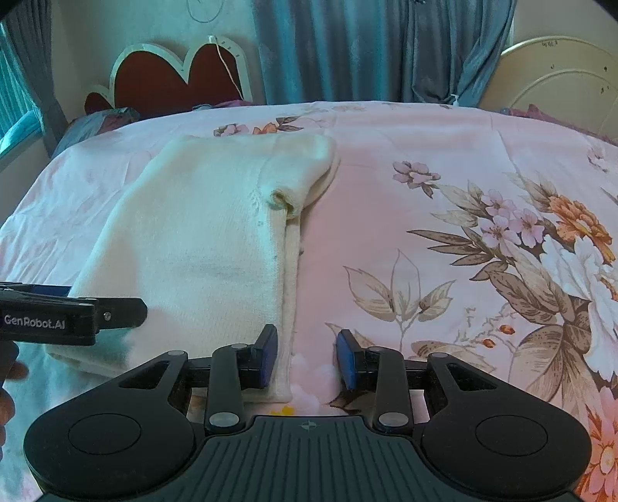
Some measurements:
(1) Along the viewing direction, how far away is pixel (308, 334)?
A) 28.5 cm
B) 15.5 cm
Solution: B) 15.5 cm
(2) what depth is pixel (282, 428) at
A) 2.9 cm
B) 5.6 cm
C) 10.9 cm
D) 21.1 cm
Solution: B) 5.6 cm
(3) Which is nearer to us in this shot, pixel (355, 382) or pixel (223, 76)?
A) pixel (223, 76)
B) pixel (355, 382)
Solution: B) pixel (355, 382)
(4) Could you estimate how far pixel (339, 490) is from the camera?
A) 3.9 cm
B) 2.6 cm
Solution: A) 3.9 cm
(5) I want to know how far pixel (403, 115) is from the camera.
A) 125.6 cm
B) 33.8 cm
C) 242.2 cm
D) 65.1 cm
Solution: B) 33.8 cm
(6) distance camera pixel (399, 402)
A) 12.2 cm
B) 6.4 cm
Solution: B) 6.4 cm
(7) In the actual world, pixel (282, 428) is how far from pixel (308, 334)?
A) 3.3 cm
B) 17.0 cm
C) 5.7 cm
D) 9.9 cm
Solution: D) 9.9 cm
